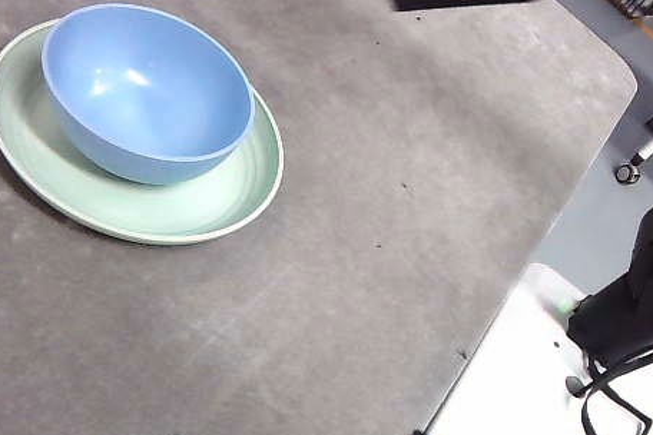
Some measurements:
Trimming one side off the image so that the blue bowl near x=153, y=99 stays in, which side goes, the left or right?
A. right
B. left
A.
Moving sideways, through which edge could the blue bowl near x=153, y=99 leave the frame only after the longer trip: left or right?
A. right
B. left
A.
